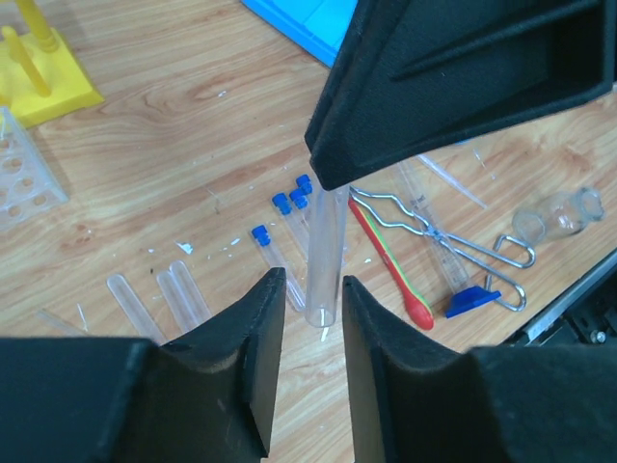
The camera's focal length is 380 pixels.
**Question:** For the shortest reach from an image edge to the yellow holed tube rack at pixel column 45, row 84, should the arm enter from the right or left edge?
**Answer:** left

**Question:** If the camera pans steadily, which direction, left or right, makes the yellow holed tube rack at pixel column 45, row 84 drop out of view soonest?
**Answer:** right

